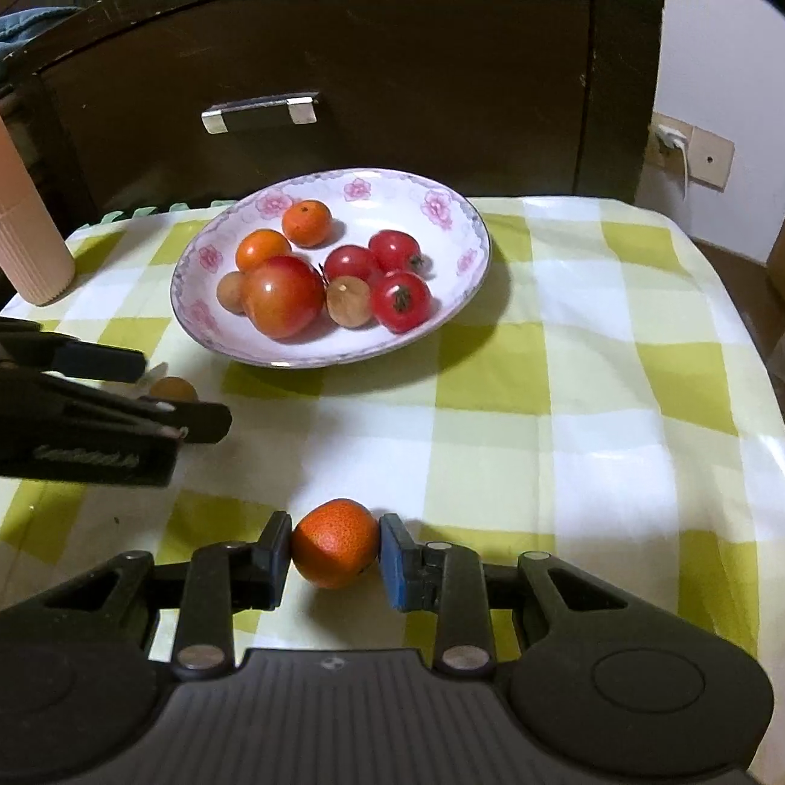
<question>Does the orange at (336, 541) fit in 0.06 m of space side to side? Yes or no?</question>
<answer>Yes</answer>
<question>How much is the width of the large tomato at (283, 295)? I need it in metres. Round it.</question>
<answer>0.04</answer>
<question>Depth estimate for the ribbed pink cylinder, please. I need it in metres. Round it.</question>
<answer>0.25</answer>
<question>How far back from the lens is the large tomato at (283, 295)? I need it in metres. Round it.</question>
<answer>0.22</answer>
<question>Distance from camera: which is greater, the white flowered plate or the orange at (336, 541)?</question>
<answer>white flowered plate</answer>
